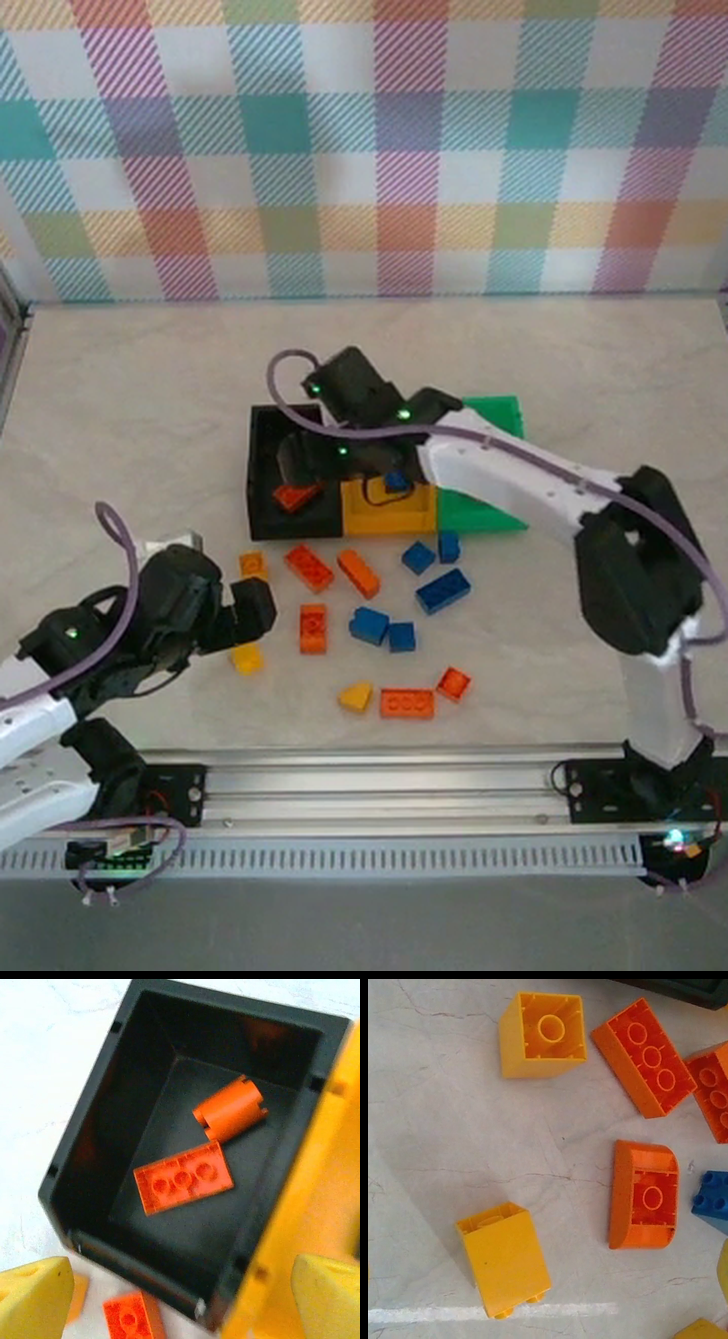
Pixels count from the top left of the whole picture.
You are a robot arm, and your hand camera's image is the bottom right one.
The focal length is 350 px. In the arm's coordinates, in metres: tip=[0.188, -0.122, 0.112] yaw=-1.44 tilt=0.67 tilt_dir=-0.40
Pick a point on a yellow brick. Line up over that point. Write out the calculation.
Yellow brick: at (503, 1258)
Where the gripper would land: (479, 1219)
Gap right in the picture ≈ 0.009 m
Gap up in the picture ≈ -0.015 m
Picture right, in the arm's axes = (cos(yaw), sin(yaw)) = (cos(-1.44), sin(-1.44)) = (0.130, -0.991)
Picture up, in the arm's axes = (-sin(yaw), cos(yaw)) = (0.991, 0.130)
Move = gap right × picture right + gap up × picture up = 0.009 × (0.130, -0.991) + (-0.015) × (0.991, 0.130) = (-0.014, -0.011) m
New position = tip + move = (0.188, -0.122) + (-0.014, -0.011) = (0.174, -0.133) m
Distance to move = √((-0.014)² + (-0.011)²) = 0.018 m
Lined up before the move (within 0.02 m)? 0.018 < 0.02, so yes
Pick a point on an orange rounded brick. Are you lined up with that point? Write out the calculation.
Orange rounded brick: at (643, 1195)
Where the gripper would land: (479, 1219)
Gap right in the picture ≈ 0.091 m
Gap up in the picture ≈ 0.007 m
Picture right, in the arm's axes = (cos(yaw), sin(yaw)) = (cos(-1.44), sin(-1.44)) = (0.130, -0.991)
Picture up, in the arm's axes = (-sin(yaw), cos(yaw)) = (0.991, 0.130)
Move = gap right × picture right + gap up × picture up = 0.091 × (0.130, -0.991) + 0.007 × (0.991, 0.130) = (0.019, -0.089) m
New position = tip + move = (0.188, -0.122) + (0.019, -0.089) = (0.207, -0.211) m
Distance to move = √(0.019² + (-0.089)²) = 0.091 m
Lined up (within 0.02 m)? 0.091 ≥ 0.02, so no
